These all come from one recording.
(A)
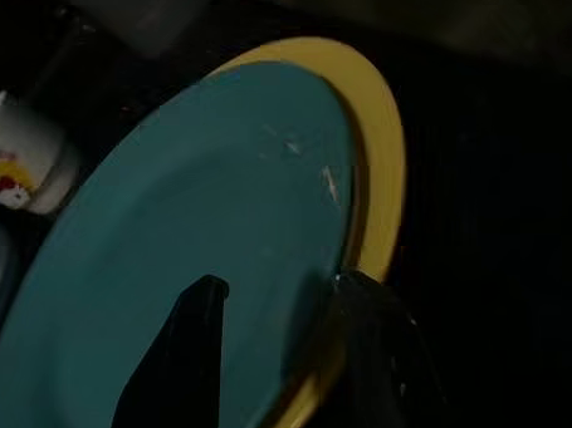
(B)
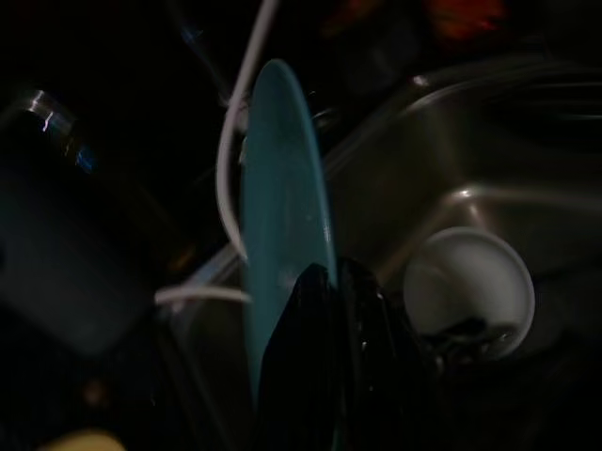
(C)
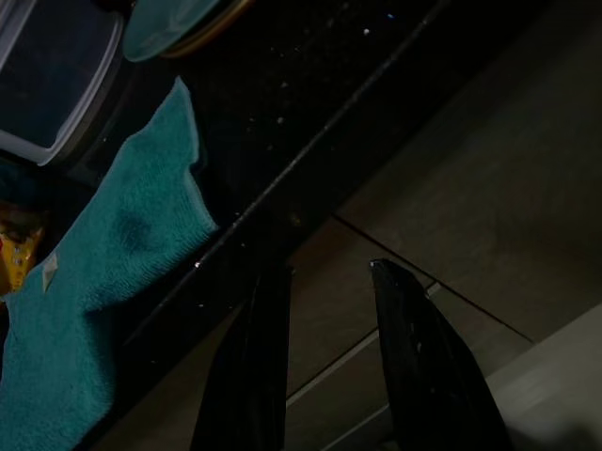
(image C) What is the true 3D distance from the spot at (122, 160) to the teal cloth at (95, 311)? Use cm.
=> approx 12.6 centimeters
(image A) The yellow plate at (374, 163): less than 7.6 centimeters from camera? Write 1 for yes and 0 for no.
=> 0
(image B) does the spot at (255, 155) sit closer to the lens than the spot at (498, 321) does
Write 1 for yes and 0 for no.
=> 1
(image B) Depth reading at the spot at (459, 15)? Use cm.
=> Roughly 52.3 centimeters.
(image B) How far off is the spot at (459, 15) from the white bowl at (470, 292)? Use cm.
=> The distance is about 37.9 centimeters.
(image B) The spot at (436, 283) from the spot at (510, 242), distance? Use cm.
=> approx 13.9 centimeters
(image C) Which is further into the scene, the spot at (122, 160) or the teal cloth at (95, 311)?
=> The spot at (122, 160) is the farther one.
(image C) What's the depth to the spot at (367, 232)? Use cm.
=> Somewhere near 26.7 centimeters.
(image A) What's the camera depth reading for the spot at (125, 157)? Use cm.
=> I'd say 27.6 centimeters.
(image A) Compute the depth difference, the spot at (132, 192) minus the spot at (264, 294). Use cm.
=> It's 10.4 centimeters farther away.
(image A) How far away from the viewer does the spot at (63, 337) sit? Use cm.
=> 24.2 centimeters or so.
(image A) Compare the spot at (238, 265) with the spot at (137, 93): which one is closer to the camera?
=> The spot at (238, 265) is nearer the lens.
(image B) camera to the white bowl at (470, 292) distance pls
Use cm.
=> The camera is 45.7 centimeters from the white bowl at (470, 292).
